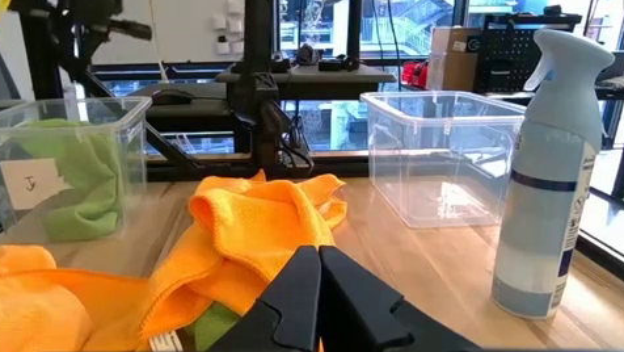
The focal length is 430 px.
What does the spray bottle at (x=557, y=143) measure lengthwise? Use a full sentence.
Measured along its longest side, the spray bottle at (x=557, y=143) is about 238 mm.
please estimate depth for the spray bottle at (x=557, y=143)
Use a full sentence.
The z-distance from the camera to the spray bottle at (x=557, y=143) is 330 mm.
camera to the orange towel at (x=7, y=309) distance pls
Use a full sentence.
The image puts the orange towel at (x=7, y=309) at a depth of 297 mm.
